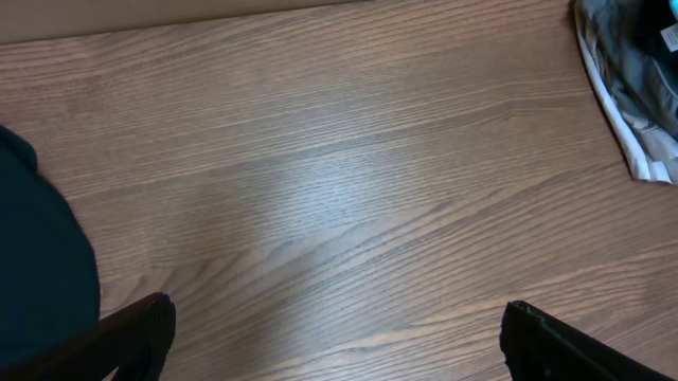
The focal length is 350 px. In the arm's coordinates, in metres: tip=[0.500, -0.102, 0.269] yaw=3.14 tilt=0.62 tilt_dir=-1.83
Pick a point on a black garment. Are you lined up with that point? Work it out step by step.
Black garment: pixel (48, 266)
Spot straight below the gripper: (292, 258)
Offset right in the image: about -0.225 m
Offset up in the image: about -0.007 m
Image right, in the arm's axes = (cos(yaw), sin(yaw)) = (cos(3.14), sin(3.14)) = (-1.000, 0.002)
Image up, in the arm's axes = (-sin(yaw), cos(yaw)) = (-0.002, -1.000)
Move = offset right * image right + offset up * image up = -0.225 * (-1.000, 0.002) + (-0.007) * (-0.002, -1.000) = (0.225, 0.007) m
Goal = tip + move = (0.500, -0.102) + (0.225, 0.007) = (0.725, -0.095) m
Length of the move = sqrt(0.225^2 + 0.007^2) = 0.225 m
Lined up (within 0.02 m)? 0.225 >= 0.02, so no
